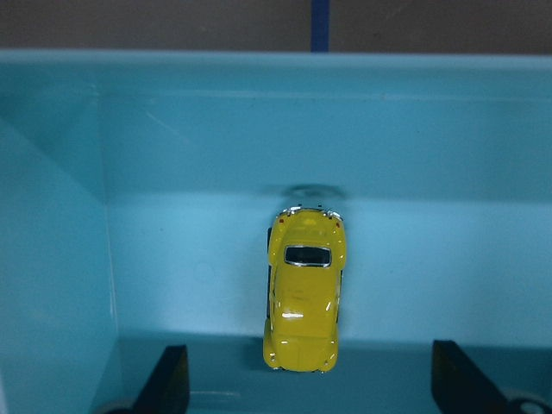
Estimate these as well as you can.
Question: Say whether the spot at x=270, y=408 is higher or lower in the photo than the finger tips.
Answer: Lower.

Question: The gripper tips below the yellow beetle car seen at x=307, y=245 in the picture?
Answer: Yes.

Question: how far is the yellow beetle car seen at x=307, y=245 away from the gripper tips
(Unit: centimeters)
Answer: 6.9 centimeters.

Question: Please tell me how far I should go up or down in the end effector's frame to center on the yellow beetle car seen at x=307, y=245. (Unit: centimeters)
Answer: Up 3.0 centimeters.

